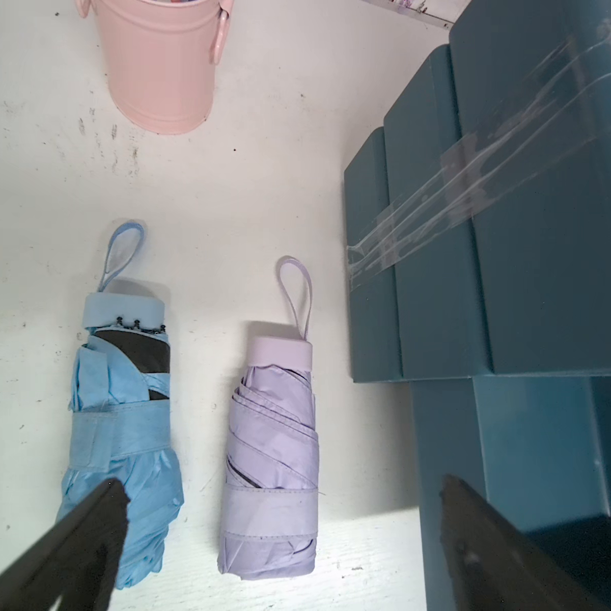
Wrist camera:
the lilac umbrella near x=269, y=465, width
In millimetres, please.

68 mm.

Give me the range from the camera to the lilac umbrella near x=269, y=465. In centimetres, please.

24.8 cm.

